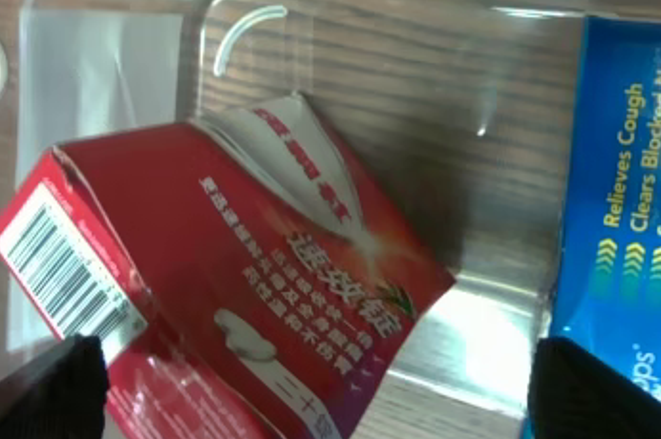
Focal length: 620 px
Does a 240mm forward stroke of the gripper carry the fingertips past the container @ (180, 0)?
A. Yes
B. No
A
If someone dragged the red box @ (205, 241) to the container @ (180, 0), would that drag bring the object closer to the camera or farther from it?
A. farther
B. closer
A
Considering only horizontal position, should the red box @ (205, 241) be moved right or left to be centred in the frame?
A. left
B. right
B
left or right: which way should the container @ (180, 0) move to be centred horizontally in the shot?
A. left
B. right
B
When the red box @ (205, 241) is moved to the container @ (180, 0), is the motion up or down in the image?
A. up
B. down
A
